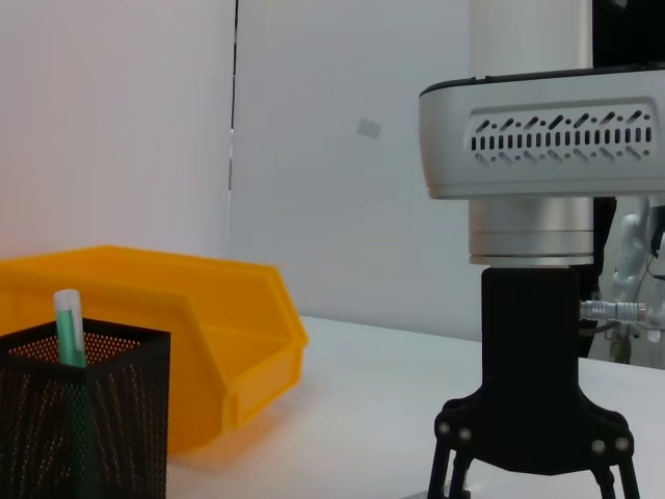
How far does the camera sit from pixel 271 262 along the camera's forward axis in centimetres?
88.9

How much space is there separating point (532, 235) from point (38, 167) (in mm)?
486

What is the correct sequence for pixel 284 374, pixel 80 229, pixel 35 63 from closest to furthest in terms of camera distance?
pixel 284 374 < pixel 35 63 < pixel 80 229

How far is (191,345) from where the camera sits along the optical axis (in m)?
0.417

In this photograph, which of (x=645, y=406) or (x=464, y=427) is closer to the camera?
(x=464, y=427)

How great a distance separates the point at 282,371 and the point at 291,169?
0.423 metres

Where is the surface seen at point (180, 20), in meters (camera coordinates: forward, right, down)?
(0.746, -0.170, -0.271)

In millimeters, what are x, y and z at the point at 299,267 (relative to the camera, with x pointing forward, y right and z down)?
(875, -36, 22)

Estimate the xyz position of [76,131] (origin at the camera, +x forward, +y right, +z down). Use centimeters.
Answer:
(61.5, -24.0, -11.6)

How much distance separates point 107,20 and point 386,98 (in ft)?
1.129

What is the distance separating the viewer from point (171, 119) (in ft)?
2.472

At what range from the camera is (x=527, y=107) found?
0.685ft

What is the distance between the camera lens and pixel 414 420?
1.741 feet

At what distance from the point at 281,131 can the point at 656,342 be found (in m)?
1.249

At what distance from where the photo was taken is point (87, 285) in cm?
44.0

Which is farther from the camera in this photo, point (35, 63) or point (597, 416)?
point (35, 63)

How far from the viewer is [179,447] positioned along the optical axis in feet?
1.446

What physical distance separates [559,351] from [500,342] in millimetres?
22

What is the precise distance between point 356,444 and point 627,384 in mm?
337

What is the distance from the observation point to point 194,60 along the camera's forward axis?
78.3 centimetres

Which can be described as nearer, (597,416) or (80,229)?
(597,416)

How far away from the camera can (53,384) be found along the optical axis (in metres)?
0.304

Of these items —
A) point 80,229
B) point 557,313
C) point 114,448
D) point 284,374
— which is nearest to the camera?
point 557,313
